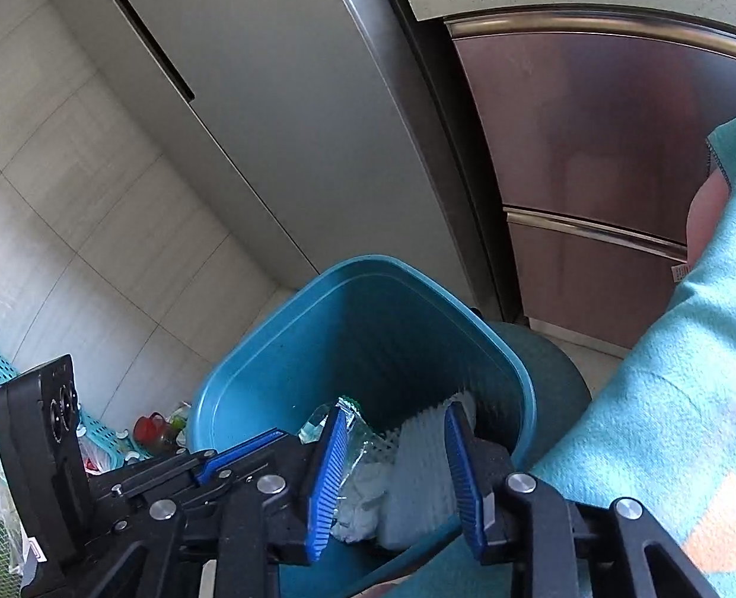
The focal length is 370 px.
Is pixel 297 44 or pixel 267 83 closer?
pixel 297 44

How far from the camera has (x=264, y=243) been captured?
1.117 m

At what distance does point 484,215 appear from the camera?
61.6 centimetres

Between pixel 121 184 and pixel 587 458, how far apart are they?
1.257 m

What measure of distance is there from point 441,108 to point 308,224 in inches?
17.73

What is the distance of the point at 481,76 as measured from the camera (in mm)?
406

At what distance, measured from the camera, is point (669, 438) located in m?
0.073

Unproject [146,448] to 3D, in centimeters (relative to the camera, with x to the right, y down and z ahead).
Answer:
(-84.1, 53.5, 109.5)

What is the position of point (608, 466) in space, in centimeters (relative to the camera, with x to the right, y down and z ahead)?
(6.8, 4.7, 7.9)

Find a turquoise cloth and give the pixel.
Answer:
(717,332)

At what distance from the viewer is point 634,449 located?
7.7 centimetres

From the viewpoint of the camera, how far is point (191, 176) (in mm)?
997

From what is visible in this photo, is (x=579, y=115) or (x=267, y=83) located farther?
(x=267, y=83)

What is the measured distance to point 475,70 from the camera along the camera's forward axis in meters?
0.402

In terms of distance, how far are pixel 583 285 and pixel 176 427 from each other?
1391 mm

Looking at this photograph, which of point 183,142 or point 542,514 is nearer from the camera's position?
point 542,514

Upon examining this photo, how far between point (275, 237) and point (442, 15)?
2.554 feet

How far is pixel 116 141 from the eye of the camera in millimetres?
860
